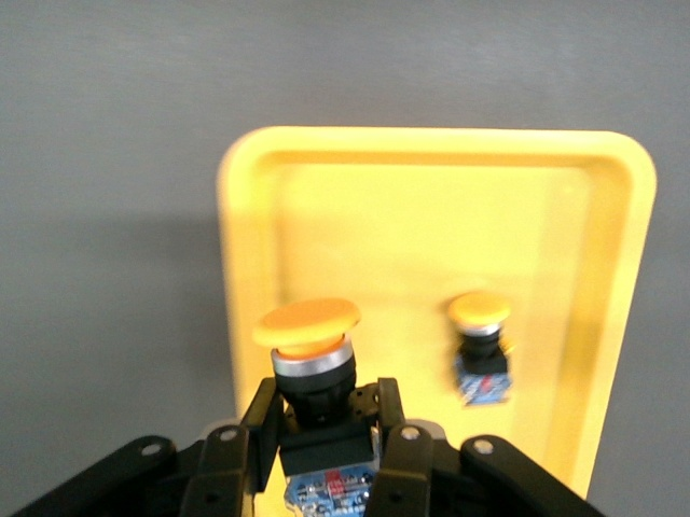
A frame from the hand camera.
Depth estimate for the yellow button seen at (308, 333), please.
Depth: 14.3 centimetres.

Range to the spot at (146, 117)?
Around 27.6 centimetres.

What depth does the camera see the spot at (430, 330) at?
Close to 31.2 centimetres.

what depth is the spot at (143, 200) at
I'd estimate 29.3 centimetres.

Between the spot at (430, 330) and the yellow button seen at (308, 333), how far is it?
That's roughly 18.6 centimetres.

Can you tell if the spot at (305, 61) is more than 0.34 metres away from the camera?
no

